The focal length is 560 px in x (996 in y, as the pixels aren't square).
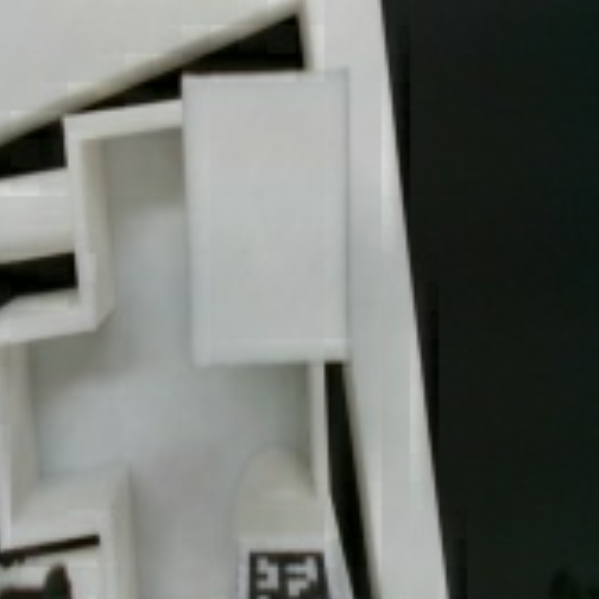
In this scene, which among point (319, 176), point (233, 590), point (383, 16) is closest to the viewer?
point (319, 176)

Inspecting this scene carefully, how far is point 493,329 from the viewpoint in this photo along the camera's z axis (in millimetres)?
200

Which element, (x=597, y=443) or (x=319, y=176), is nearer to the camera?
(x=319, y=176)

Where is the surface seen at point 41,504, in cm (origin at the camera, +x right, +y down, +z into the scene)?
(-8.3, 3.7, 17.6)

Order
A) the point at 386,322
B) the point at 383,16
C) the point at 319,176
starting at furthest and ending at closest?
the point at 383,16
the point at 386,322
the point at 319,176

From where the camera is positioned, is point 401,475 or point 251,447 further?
point 251,447

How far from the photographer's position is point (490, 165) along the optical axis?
195 mm

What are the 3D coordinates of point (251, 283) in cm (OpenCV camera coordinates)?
(-0.9, -0.2, 10.3)

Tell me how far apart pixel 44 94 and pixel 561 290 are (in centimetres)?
17.1

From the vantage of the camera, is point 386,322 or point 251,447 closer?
point 386,322

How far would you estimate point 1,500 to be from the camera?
16.5 cm

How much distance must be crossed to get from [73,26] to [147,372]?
68 mm

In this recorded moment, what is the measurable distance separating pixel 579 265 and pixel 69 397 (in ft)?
0.582

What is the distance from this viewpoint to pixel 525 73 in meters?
0.194

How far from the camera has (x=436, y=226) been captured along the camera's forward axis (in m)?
0.195

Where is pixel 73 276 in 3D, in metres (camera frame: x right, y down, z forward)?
(-0.076, -0.004, 0.187)

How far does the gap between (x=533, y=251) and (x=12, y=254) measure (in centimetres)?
17.1

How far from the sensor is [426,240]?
0.196m

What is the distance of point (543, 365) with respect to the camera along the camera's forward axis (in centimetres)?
20.3

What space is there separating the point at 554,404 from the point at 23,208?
0.181 metres

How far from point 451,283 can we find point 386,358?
0.041m

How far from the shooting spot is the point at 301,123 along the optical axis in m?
0.101

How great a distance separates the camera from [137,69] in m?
0.157
